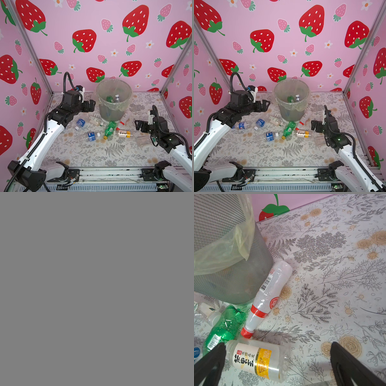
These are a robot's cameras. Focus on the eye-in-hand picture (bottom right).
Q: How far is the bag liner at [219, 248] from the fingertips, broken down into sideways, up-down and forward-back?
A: 3.3 inches to the left, 2.5 inches up and 4.1 inches forward.
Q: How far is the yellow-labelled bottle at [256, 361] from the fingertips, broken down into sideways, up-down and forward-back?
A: 1.6 inches to the left, 4.9 inches down and 2.5 inches forward.
